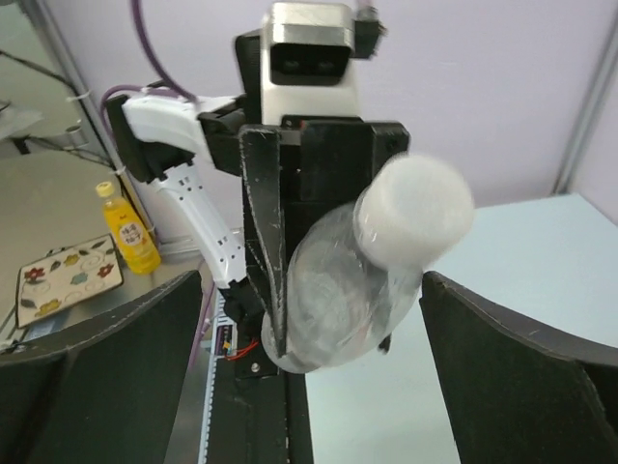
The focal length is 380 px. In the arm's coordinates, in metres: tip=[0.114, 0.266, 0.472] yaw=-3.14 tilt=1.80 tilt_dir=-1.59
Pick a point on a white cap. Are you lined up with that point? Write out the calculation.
White cap: at (415, 212)
Going straight down, the gripper lands: below the image
Error right in the image ≈ 0.038 m
Error up in the image ≈ -0.010 m, after correcting for the viewing angle (in raw pixels, the point is above the landing spot)
Image right, in the arm's axes = (cos(yaw), sin(yaw)) = (cos(-3.14), sin(-3.14)) = (-1.000, -0.002)
Image up, in the arm's axes = (-sin(yaw), cos(yaw)) = (0.002, -1.000)
Move = error right × image right + error up × image up = 0.038 × (-1.000, -0.002) + (-0.010) × (0.002, -1.000) = (-0.038, 0.010) m
Target = tip + move = (0.114, 0.266) + (-0.038, 0.010) = (0.076, 0.276) m
Distance to move = √((-0.038)² + 0.010²) = 0.039 m
Lined up (within 0.02 m)? 0.039 ≥ 0.02, so no
